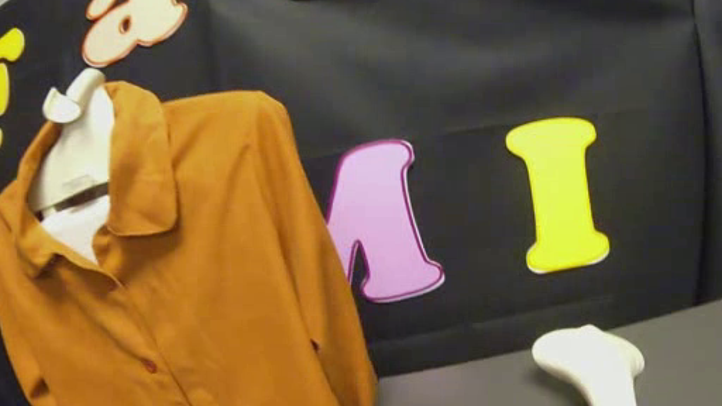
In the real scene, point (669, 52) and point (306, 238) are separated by 79.7 cm, point to point.
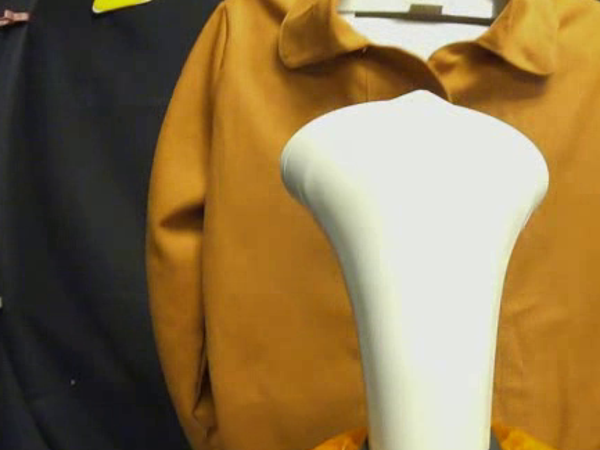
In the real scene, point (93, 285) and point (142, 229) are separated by 18.6 cm, point to point.
